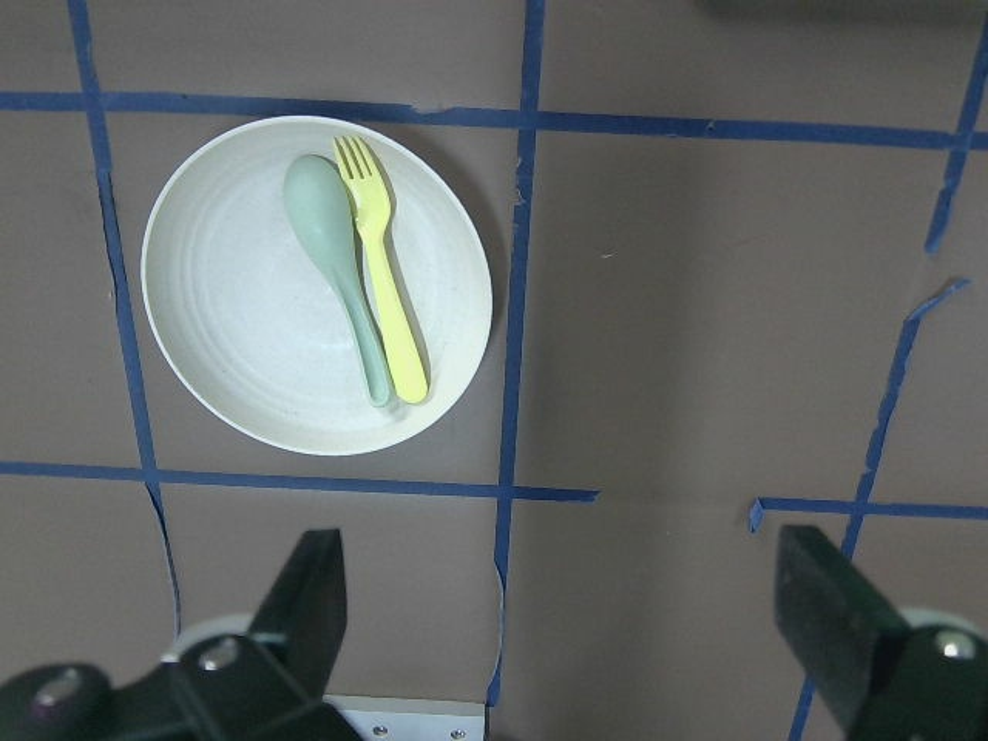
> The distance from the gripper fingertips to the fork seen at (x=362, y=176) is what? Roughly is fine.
0.29 m
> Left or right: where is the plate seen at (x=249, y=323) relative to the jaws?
left
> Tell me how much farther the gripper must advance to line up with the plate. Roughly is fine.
0.28 m
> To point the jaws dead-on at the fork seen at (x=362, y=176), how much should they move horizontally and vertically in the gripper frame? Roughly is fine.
0.10 m to the left and 0.09 m up
